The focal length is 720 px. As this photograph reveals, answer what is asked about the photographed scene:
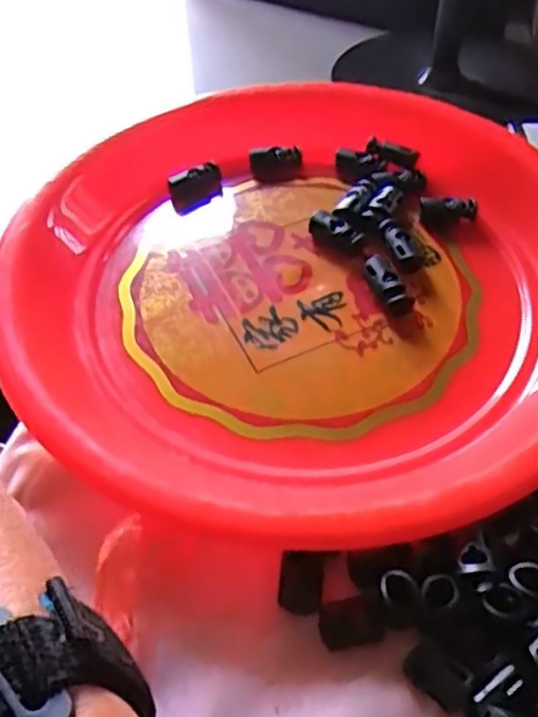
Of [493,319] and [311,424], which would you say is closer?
[311,424]

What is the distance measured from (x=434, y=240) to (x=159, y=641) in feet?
0.703

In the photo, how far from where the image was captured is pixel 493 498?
0.232 m

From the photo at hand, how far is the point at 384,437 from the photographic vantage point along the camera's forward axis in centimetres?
27.6

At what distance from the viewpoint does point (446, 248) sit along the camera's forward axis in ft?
1.109

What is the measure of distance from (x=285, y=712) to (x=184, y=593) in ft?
0.155

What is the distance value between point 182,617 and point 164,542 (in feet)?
0.080

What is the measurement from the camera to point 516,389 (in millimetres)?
283

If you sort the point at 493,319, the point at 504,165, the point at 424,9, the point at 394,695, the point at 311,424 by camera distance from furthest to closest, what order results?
the point at 424,9 → the point at 504,165 → the point at 493,319 → the point at 311,424 → the point at 394,695

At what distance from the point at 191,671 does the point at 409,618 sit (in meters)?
0.069

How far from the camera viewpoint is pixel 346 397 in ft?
0.939

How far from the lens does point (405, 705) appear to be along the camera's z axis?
217mm

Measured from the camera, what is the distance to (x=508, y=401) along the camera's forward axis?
28.1cm

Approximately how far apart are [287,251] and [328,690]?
7.46 inches

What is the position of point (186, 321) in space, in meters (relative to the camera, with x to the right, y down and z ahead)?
(-0.036, -0.016, 0.313)

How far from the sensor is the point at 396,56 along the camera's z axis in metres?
1.473

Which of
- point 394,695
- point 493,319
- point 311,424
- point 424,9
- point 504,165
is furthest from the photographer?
point 424,9

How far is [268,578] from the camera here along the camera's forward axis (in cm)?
23.8

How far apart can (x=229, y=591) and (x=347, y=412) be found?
0.277 feet

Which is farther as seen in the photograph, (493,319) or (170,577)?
(493,319)

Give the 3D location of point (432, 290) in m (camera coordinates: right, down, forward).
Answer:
(0.073, -0.031, 0.320)

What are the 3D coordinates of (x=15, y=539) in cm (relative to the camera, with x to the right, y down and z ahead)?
(-7.0, 5.0, 20.1)

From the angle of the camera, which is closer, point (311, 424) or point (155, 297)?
point (311, 424)
